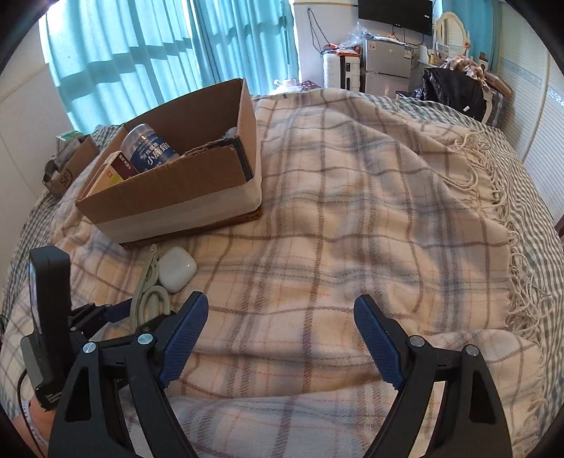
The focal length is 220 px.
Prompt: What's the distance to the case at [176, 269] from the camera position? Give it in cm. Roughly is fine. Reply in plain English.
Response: That's 21 cm.

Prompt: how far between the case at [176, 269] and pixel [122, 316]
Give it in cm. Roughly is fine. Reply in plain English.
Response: Best guess: 9 cm.

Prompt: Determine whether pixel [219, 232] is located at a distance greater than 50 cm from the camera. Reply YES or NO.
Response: NO

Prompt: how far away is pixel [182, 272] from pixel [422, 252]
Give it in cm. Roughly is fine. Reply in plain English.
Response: Estimated: 25 cm.

